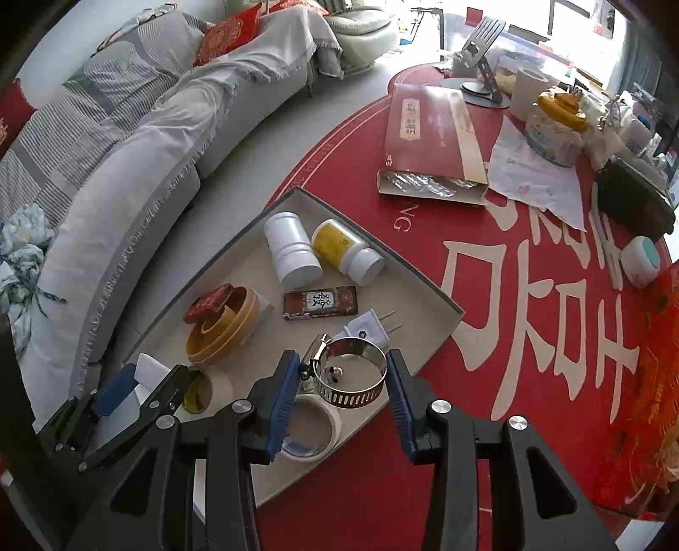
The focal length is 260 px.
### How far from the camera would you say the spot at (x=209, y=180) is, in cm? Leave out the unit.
103.6

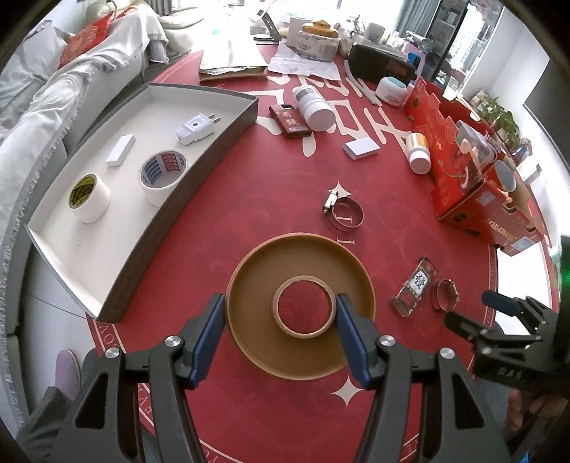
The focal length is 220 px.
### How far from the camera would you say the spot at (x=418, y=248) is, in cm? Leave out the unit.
20.6

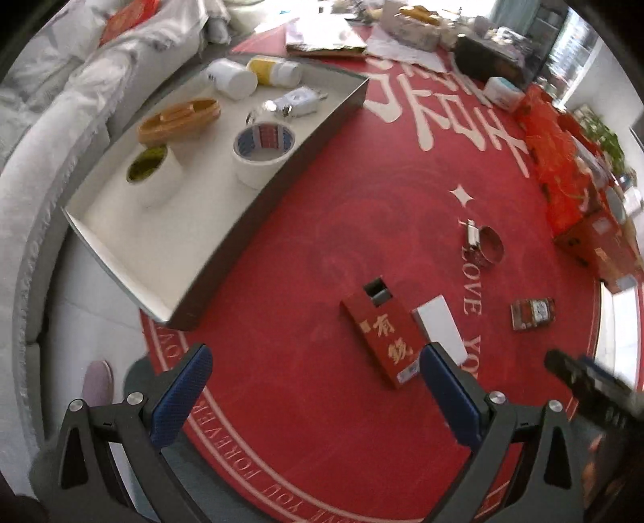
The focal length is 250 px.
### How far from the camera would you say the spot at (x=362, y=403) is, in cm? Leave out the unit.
14.0

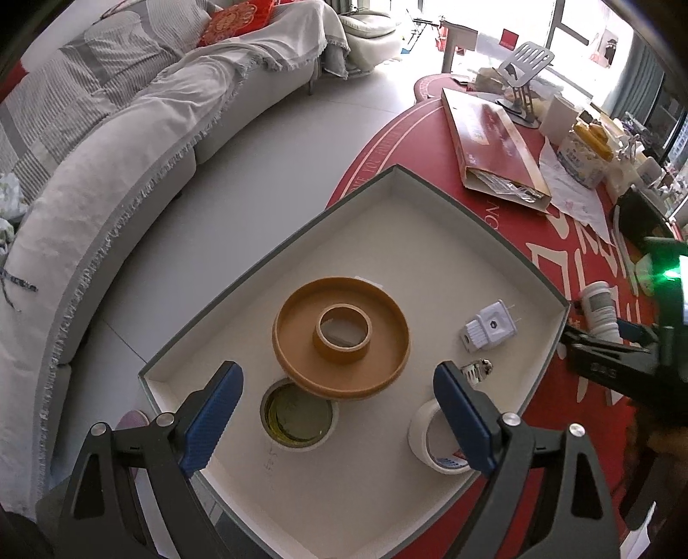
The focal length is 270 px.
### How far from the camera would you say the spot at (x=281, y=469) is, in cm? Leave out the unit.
15.0

